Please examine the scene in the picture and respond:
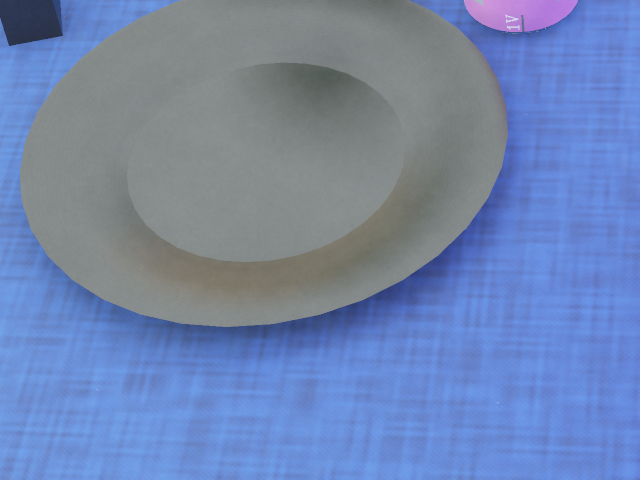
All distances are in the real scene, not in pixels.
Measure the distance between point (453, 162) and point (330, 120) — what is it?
82 mm

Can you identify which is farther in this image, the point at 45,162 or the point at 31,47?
the point at 31,47

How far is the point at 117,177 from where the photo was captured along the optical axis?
1.072 m

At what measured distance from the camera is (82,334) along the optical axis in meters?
1.005

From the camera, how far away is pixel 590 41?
110.7cm

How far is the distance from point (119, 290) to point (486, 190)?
7.60 inches

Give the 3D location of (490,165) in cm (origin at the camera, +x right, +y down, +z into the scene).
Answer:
(8.8, -3.8, 102.6)

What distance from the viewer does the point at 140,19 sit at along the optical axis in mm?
1140

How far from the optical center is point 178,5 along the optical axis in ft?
3.755

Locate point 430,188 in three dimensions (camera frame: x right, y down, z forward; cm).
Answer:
(5.7, -2.7, 103.0)

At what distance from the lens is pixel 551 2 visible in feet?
3.612

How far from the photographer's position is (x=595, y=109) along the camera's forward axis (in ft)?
3.509

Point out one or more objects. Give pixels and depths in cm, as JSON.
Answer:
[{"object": "plate", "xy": [263, 156], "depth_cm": 107.1}]

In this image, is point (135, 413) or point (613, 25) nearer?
point (135, 413)

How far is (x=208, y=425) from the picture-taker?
0.955m

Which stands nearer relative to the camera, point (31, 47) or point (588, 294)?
point (588, 294)

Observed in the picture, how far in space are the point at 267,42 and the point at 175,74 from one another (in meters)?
0.056

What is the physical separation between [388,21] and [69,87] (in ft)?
0.599
